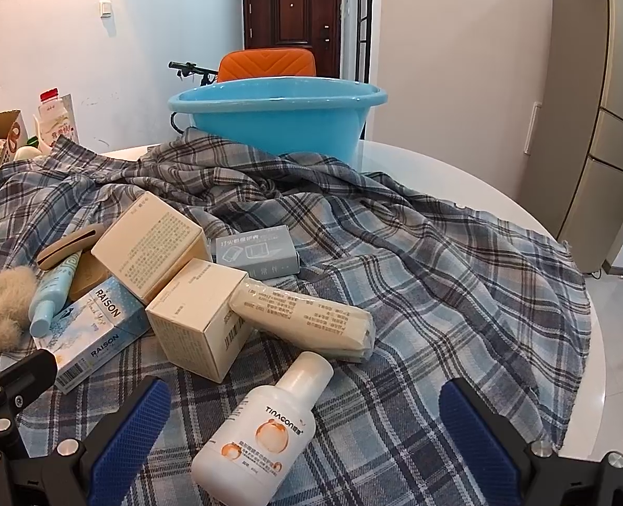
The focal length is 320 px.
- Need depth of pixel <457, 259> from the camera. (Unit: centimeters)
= 26.1
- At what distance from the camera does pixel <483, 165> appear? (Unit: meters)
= 1.611
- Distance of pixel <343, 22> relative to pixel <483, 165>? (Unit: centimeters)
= 268.5
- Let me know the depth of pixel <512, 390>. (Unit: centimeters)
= 16.8
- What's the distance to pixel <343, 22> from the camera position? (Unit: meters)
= 3.046
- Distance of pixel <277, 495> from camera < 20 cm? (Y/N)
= Y
